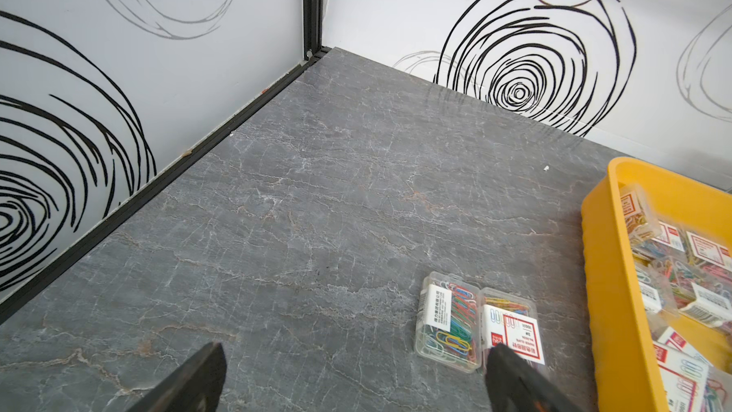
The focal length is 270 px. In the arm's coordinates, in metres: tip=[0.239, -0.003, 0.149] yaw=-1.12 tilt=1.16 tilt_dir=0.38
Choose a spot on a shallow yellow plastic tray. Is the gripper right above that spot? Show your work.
Shallow yellow plastic tray: pixel (630, 391)
Going straight down, the gripper lands at: (325, 397)
Error right in the picture ≈ 0.215 m
Error up in the picture ≈ 0.001 m
Picture right, in the arm's axes = (cos(yaw), sin(yaw)) = (cos(-1.12), sin(-1.12)) = (0.436, -0.900)
Picture up, in the arm's axes = (-sin(yaw), cos(yaw)) = (0.900, 0.436)
Move = error right × picture right + error up × picture up = 0.215 × (0.436, -0.900) + 0.001 × (0.900, 0.436) = (0.095, -0.193) m
Target = tip + move = (0.239, -0.003) + (0.095, -0.193) = (0.334, -0.196) m
Length of the move = √(0.095² + (-0.193)²) = 0.215 m
Lined up (within 0.02 m)? 0.215 ≥ 0.02, so no
